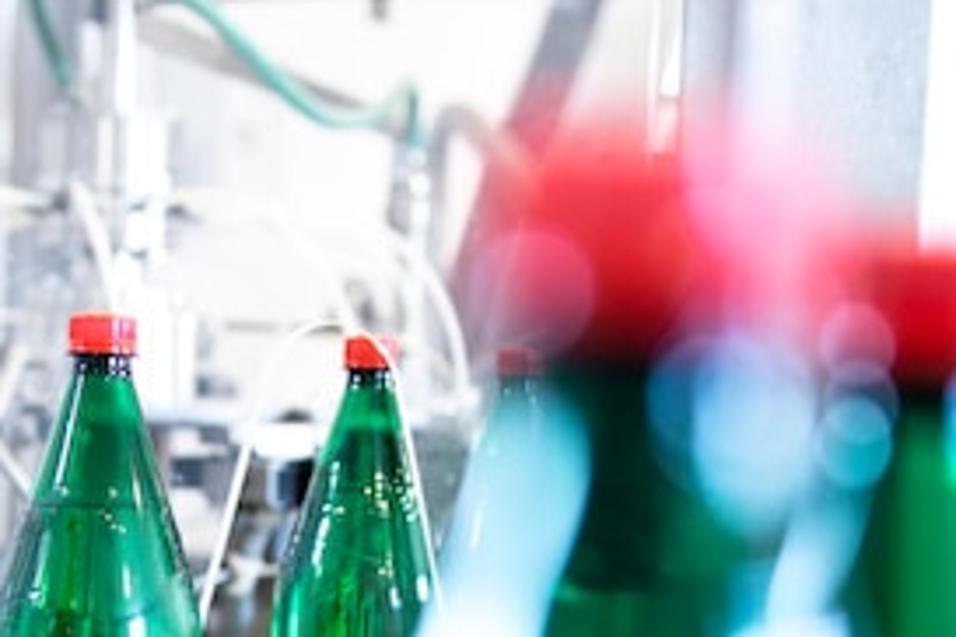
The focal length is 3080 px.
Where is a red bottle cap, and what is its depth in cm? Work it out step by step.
Position in the image: (646, 239)
Opposite edges: (470, 246), (824, 236)
Size in pixels = √((824 − 470)² + (246 − 236)²) = 354 px
Real size ≈ 3.2 cm
Depth = focal length × real size ÷ size in pixels = 3080 × 3.2 ÷ 354 = 27.8 cm
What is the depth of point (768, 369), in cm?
28.5
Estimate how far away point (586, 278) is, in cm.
27.9
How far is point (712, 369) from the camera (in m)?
0.283
